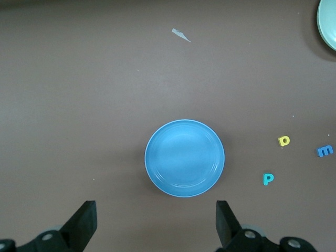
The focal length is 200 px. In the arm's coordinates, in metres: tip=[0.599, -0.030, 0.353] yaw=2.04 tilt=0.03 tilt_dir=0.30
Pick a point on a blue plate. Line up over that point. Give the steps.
Blue plate: pixel (185, 158)
Where the gripper would land: (166, 136)
Gap right in the picture ≈ 0.047 m
Gap up in the picture ≈ -0.058 m
Picture right, in the arm's axes = (cos(yaw), sin(yaw)) = (cos(2.04), sin(2.04)) = (-0.452, 0.892)
Picture up, in the arm's axes = (-sin(yaw), cos(yaw)) = (-0.892, -0.452)
Move = gap right × picture right + gap up × picture up = 0.047 × (-0.452, 0.892) + (-0.058) × (-0.892, -0.452) = (0.030, 0.068) m
Target = tip + move = (0.599, -0.030) + (0.030, 0.068) = (0.629, 0.038) m
Length of the move = √(0.030² + 0.068²) = 0.074 m
Already lined up (within 0.02 m)? 0.074 ≥ 0.02, so no
